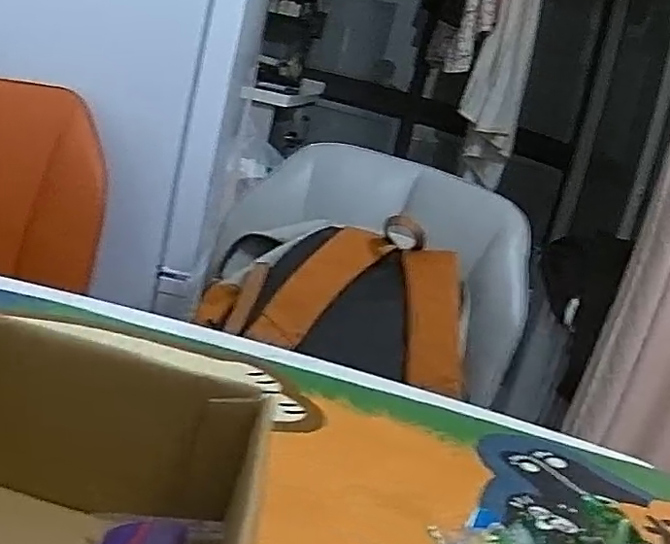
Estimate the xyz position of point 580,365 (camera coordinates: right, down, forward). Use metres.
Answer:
(0.661, 0.229, 1.855)

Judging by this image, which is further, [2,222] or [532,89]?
[532,89]

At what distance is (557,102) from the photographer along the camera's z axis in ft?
10.890

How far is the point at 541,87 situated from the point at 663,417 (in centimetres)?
198.7

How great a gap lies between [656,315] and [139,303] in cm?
121.6

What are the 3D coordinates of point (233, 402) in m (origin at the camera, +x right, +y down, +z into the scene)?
(-0.048, 0.061, 0.335)

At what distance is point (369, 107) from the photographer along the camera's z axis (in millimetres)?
3382

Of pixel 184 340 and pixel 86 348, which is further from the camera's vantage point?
pixel 184 340

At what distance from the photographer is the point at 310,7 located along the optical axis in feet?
10.308

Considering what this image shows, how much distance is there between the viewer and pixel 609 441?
176.0 cm

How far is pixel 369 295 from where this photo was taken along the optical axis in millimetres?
947

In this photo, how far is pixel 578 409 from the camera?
1.802 metres

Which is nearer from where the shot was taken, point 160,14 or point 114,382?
point 114,382

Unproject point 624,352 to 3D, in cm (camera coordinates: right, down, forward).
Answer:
(72.7, 17.4, 170.1)

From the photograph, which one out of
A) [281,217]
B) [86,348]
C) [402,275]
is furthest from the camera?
[281,217]

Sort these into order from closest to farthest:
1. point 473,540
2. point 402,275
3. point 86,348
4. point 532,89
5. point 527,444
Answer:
point 86,348 < point 473,540 < point 527,444 < point 402,275 < point 532,89

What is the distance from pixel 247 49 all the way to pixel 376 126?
2109 millimetres

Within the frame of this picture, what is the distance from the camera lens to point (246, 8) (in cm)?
118.0

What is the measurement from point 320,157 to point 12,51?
0.581 metres

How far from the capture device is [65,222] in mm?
1101

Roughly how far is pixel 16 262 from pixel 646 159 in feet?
7.516

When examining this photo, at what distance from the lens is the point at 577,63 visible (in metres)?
3.281

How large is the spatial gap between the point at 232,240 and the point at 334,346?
26.2 cm
